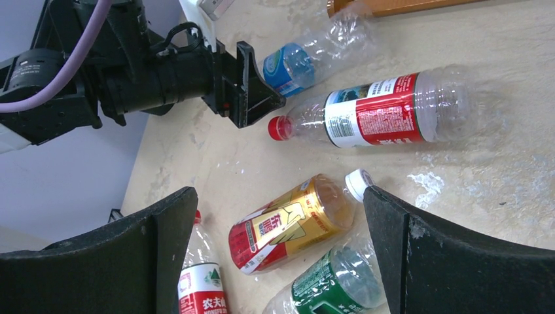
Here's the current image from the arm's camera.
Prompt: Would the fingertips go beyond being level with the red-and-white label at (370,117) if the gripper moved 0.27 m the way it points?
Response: Yes

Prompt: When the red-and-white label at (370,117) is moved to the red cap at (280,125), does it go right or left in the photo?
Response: Left

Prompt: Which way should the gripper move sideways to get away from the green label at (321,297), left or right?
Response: Left

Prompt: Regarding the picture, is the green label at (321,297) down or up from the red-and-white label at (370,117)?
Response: Down

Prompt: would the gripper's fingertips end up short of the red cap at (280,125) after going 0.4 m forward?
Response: No

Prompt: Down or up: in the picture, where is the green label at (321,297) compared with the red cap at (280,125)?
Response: Down

